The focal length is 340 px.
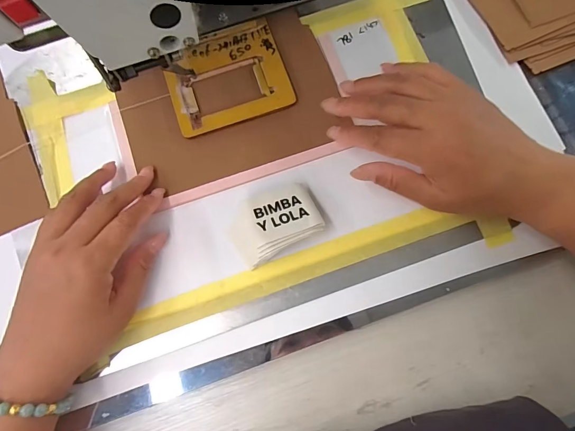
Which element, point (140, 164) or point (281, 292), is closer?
point (281, 292)

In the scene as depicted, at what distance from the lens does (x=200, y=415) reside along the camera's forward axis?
0.884 feet

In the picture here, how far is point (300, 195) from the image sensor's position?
0.893 ft

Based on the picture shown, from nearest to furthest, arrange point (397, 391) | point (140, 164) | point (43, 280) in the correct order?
point (43, 280) → point (397, 391) → point (140, 164)

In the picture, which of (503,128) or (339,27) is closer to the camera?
(503,128)

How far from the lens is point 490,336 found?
0.907ft

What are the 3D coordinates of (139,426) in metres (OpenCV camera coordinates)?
(-0.117, 0.167, 0.269)

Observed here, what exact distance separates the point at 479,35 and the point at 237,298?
0.324 metres

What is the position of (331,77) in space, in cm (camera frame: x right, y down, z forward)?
(4.1, -12.6, 31.3)

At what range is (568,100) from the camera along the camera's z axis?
30.4 centimetres

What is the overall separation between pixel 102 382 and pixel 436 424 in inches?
9.45

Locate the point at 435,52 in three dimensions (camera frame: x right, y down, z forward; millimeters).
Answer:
(137, -151, 316)

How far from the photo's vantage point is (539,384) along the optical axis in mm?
267

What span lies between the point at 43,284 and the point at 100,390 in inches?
3.66

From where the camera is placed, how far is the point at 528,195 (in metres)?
0.232

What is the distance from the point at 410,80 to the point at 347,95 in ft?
0.155

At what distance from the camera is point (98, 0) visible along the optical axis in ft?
0.681

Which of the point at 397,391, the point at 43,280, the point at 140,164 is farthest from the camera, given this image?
the point at 140,164

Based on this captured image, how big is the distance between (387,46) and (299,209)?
18.4 centimetres

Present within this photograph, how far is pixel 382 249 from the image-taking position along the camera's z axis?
0.890 feet

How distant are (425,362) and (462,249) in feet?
0.316

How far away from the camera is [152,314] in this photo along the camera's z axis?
26.7cm

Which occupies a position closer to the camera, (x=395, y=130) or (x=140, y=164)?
(x=395, y=130)
